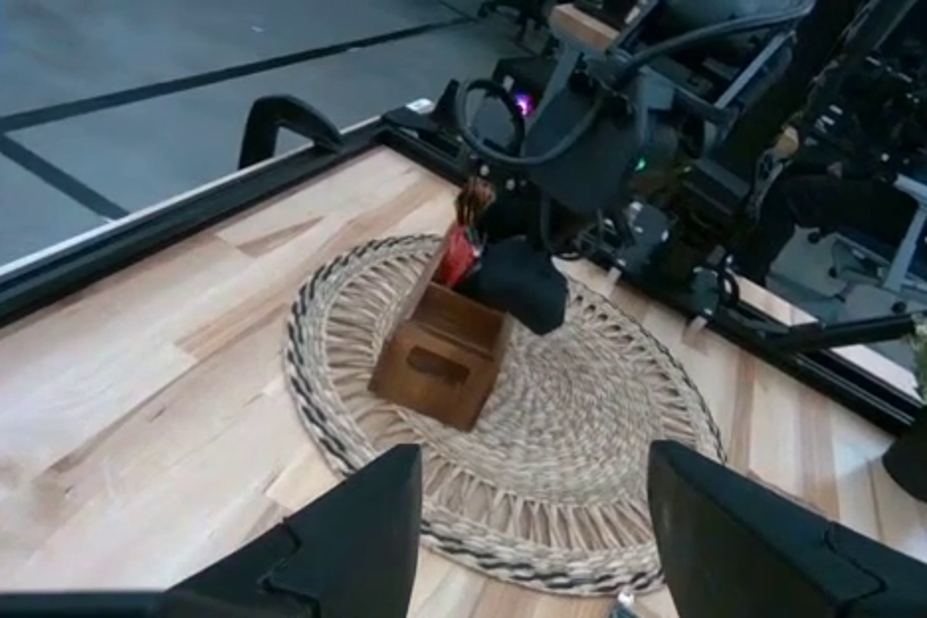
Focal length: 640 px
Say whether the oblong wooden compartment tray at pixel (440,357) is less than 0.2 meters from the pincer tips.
No.
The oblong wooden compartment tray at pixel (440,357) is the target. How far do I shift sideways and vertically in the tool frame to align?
0.039 meters left, then 0.089 meters down.
